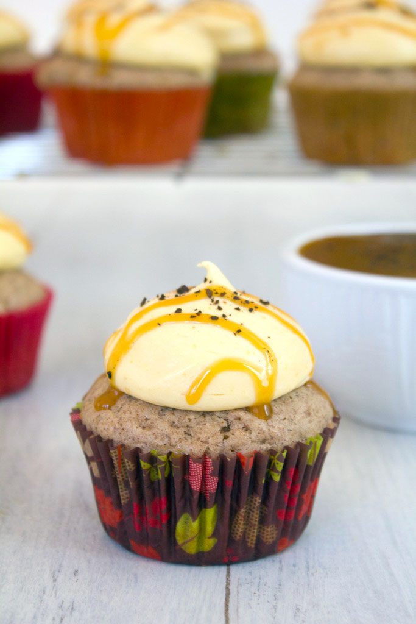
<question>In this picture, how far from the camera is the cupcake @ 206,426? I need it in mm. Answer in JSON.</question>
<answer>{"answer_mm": 351}</answer>
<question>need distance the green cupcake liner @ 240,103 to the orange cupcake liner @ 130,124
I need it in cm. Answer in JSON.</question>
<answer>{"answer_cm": 12.0}</answer>
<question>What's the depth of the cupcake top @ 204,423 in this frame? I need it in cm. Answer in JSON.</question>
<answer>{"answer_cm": 35.2}</answer>
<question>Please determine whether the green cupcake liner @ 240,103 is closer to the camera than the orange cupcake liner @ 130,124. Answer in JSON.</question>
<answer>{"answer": false}</answer>
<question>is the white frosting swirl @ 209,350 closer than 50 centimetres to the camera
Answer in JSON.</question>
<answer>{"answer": true}</answer>
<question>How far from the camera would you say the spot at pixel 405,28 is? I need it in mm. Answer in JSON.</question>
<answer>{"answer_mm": 518}</answer>
